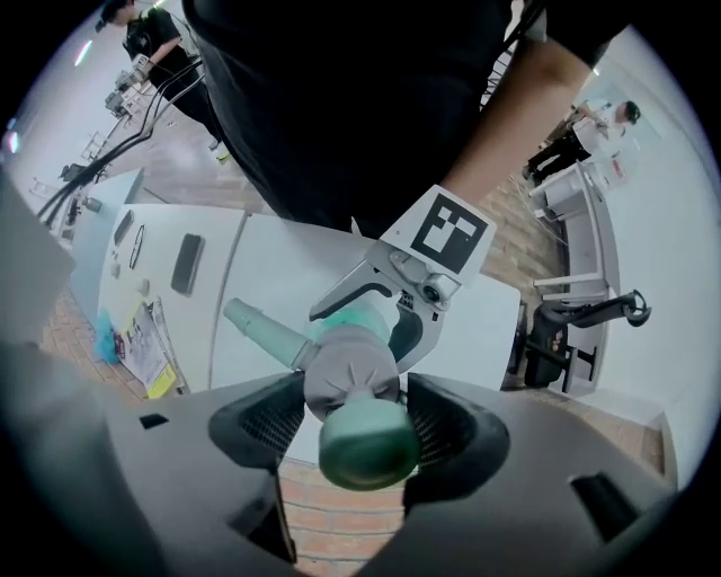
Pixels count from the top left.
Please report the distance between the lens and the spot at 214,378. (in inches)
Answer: Approximately 12.9 inches
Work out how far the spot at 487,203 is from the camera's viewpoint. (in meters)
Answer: Approximately 1.289 meters
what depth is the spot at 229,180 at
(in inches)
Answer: Approximately 45.0 inches
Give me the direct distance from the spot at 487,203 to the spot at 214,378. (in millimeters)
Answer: Approximately 2171 millimeters
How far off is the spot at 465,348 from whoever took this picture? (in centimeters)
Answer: Approximately 38.0 centimeters
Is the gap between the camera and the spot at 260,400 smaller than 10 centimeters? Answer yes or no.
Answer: Yes
